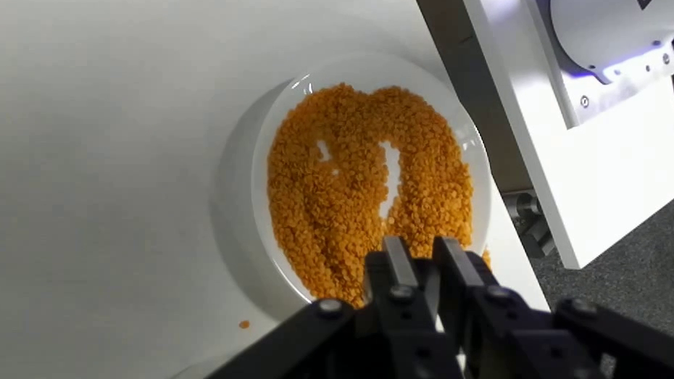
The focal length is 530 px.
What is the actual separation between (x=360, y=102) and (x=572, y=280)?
168.5cm

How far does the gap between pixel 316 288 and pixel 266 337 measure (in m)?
0.205

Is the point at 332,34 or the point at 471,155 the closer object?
the point at 332,34

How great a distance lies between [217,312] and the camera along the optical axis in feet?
0.993

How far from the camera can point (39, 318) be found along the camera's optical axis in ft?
0.876

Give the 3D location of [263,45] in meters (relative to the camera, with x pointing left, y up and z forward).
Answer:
(0.047, 0.093, 0.341)

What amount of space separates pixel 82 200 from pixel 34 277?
0.152 feet

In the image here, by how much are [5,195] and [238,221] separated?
0.121m

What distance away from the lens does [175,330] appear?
11.49 inches

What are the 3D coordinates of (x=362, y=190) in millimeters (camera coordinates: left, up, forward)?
(-16, -1, 339)

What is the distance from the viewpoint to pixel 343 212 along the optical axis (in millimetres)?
326

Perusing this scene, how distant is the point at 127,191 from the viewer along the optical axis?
0.962 ft

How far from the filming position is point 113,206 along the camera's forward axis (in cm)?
28.9

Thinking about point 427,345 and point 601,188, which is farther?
point 601,188

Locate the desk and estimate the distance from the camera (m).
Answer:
(69, 167), 0.283 m

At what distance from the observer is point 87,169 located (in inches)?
11.28

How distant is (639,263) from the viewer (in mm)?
1963

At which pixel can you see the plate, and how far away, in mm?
(366, 70), 350 mm

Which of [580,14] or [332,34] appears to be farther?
[580,14]
